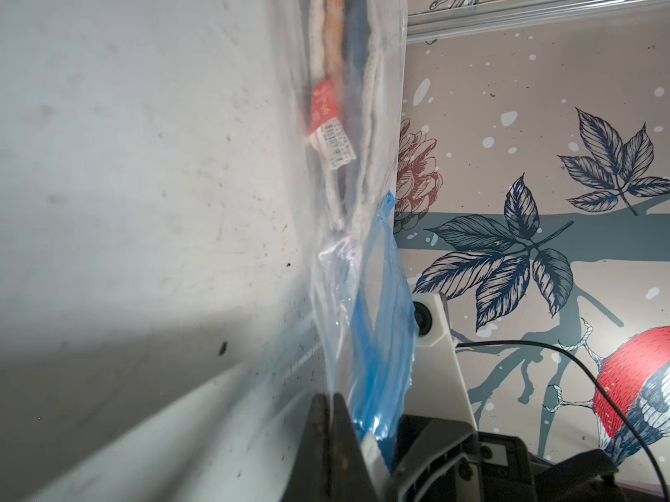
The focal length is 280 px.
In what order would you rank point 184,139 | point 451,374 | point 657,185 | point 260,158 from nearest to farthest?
point 184,139, point 260,158, point 451,374, point 657,185

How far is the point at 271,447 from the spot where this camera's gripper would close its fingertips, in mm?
51

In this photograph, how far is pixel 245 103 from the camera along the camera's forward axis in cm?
8.1

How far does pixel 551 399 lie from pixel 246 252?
0.775 metres

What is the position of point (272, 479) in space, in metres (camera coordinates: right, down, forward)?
(-0.029, 0.098, 0.130)

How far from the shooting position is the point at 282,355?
128mm

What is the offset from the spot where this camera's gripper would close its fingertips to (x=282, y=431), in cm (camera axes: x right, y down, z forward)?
(-2.2, 3.2, 4.0)

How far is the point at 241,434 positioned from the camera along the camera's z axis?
0.101 meters

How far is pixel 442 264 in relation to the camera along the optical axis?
679mm

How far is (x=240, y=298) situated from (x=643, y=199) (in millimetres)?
780

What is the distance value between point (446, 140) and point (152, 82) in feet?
2.376

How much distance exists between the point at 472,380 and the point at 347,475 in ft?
2.346

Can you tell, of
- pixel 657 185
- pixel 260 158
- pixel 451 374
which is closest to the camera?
pixel 260 158

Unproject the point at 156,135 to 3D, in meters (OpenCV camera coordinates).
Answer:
(-0.036, -0.022, 0.055)

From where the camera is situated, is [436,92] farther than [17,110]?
Yes

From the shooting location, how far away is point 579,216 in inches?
23.14

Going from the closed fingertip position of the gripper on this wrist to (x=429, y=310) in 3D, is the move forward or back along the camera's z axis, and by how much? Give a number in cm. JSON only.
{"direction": "forward", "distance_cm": 9.2}

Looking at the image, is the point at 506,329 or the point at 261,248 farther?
the point at 506,329

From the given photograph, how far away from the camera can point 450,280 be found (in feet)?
2.208

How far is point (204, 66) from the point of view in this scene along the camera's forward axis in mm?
65

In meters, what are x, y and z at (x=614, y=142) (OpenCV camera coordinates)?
(0.551, -0.202, 0.573)

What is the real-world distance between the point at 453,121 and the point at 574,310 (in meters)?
0.458

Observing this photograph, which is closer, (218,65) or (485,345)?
(218,65)

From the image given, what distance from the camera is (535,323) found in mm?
618

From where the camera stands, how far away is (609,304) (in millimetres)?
575

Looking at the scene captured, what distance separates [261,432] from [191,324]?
0.221 feet

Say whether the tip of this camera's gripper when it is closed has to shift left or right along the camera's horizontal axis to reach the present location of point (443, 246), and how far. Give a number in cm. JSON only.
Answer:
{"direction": "right", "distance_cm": 25.9}
